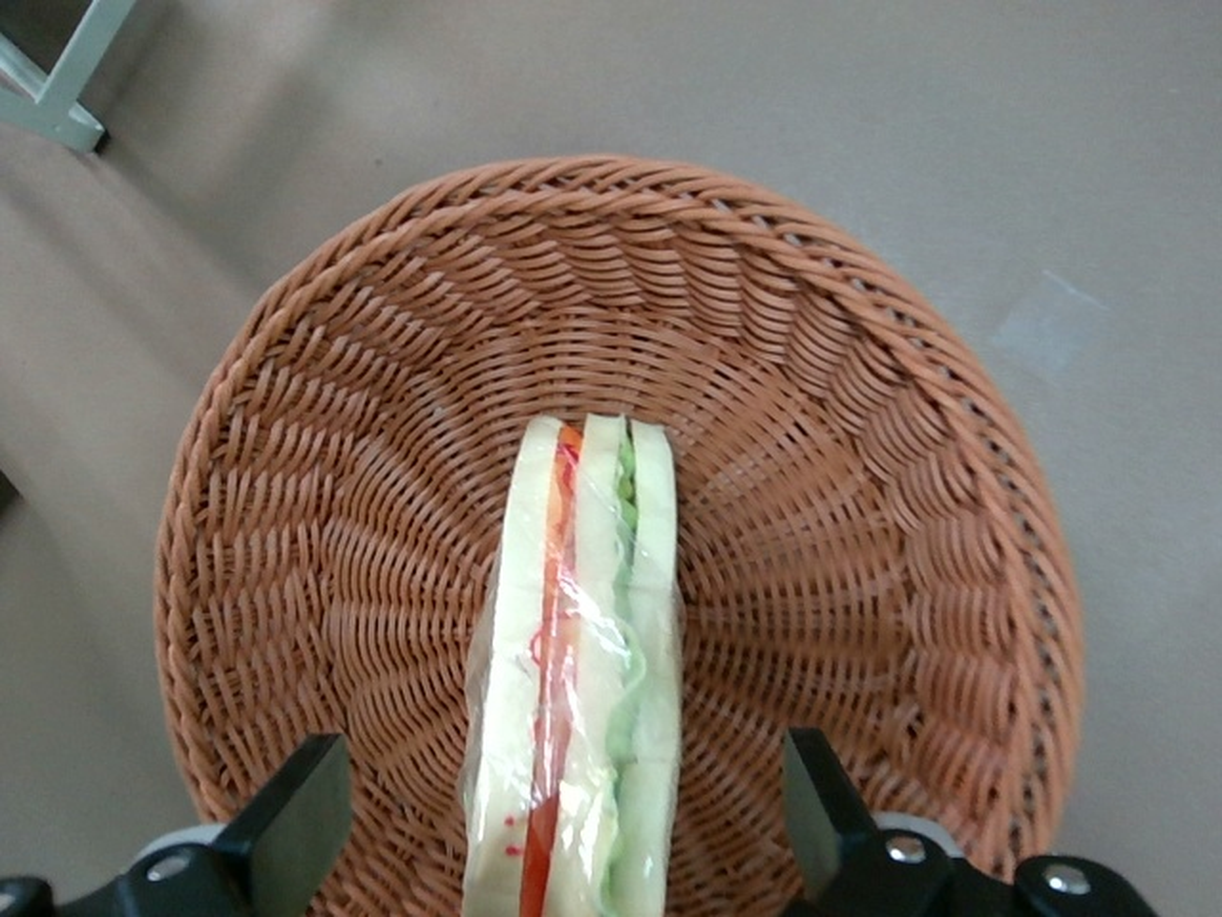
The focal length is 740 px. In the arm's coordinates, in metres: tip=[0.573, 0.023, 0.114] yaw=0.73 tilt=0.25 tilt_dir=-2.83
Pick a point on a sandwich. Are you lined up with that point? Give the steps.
Sandwich: pixel (581, 667)
Where the gripper would land: (587, 674)
Offset right in the picture ≈ -0.003 m
Offset up in the picture ≈ 0.001 m
Picture right, in the arm's axes = (cos(yaw), sin(yaw)) = (cos(0.73), sin(0.73)) = (0.745, 0.667)
Picture up, in the arm's axes = (-sin(yaw), cos(yaw)) = (-0.667, 0.745)
Move = offset right · picture right + offset up · picture up = -0.003 · (0.745, 0.667) + 0.001 · (-0.667, 0.745) = (-0.003, -0.001) m
Target = tip + move = (0.573, 0.023) + (-0.003, -0.001) = (0.570, 0.022) m
Distance to move = √((-0.003)² + (-0.001)²) = 0.003 m
Lined up (within 0.02 m)? 0.003 < 0.02, so yes
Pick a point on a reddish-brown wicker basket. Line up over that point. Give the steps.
Reddish-brown wicker basket: pixel (860, 480)
Where the gripper would land: (587, 674)
Offset right in the picture ≈ 0.071 m
Offset up in the picture ≈ 0.042 m
Picture right, in the arm's axes = (cos(yaw), sin(yaw)) = (cos(0.73), sin(0.73)) = (0.745, 0.667)
Picture up, in the arm's axes = (-sin(yaw), cos(yaw)) = (-0.667, 0.745)
Move = offset right · picture right + offset up · picture up = 0.071 · (0.745, 0.667) + 0.042 · (-0.667, 0.745) = (0.025, 0.079) m
Target = tip + move = (0.573, 0.023) + (0.025, 0.079) = (0.598, 0.102) m
Distance to move = √(0.025² + 0.079²) = 0.083 m
Lined up already (within 0.02 m)? 0.083 ≥ 0.02, so no
